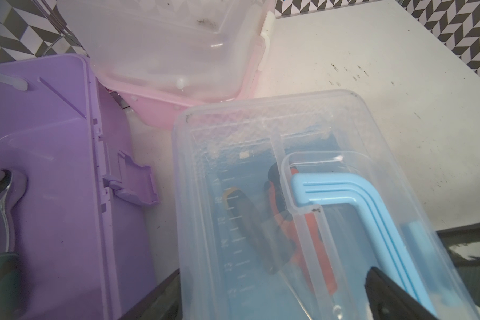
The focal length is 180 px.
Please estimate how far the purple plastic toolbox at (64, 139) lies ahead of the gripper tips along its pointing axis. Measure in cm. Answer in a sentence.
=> The remaining forward travel before the fingers are even with the purple plastic toolbox is 16.3 cm.
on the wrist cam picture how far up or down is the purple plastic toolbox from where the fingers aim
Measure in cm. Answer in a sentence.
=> In the tool frame, the up-or-down offset from the tool line to the purple plastic toolbox is 1.3 cm up.
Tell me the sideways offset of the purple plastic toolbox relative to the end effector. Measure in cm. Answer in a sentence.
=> Lining my fingers up with the purple plastic toolbox takes a sideways move of 26.3 cm to the left.
